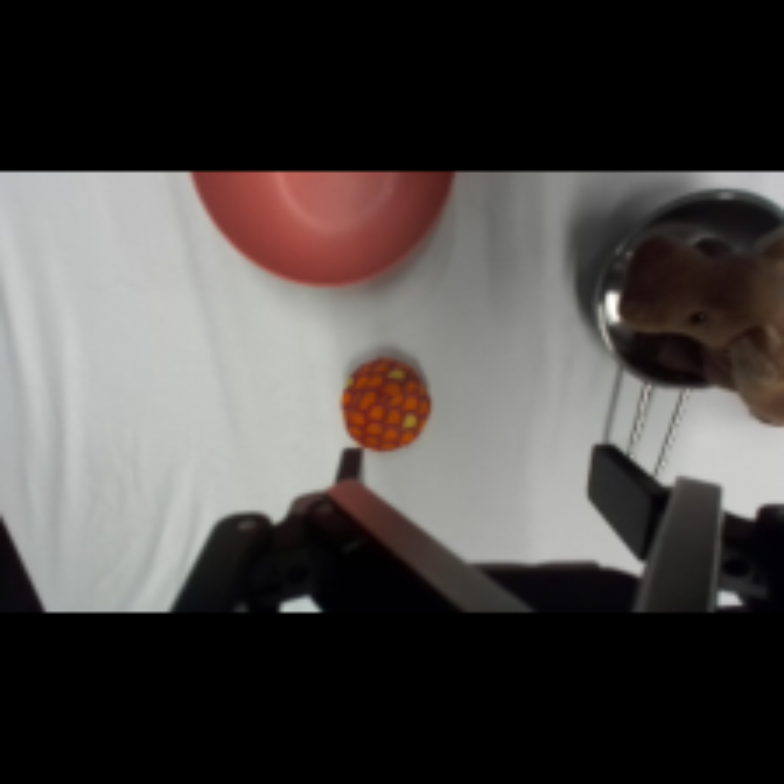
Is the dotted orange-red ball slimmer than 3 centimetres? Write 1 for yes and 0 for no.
0
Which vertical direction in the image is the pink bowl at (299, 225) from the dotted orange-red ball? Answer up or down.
Up
